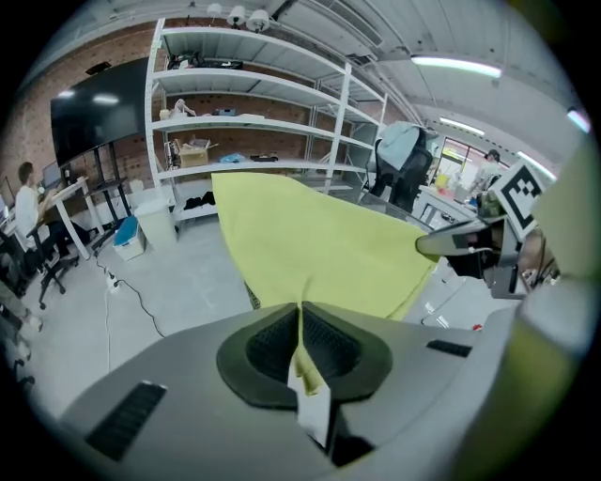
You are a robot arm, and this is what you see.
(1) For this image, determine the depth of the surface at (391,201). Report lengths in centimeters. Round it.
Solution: 105 centimeters, roughly.
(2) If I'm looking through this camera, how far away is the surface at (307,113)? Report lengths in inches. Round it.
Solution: I'd estimate 68 inches.
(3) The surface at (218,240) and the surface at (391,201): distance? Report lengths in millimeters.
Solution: Looks like 1566 millimeters.
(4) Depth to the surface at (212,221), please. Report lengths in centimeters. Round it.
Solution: Looks like 143 centimeters.
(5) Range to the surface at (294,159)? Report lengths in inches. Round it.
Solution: I'd say 75 inches.
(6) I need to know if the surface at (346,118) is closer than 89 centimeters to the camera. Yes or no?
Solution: No
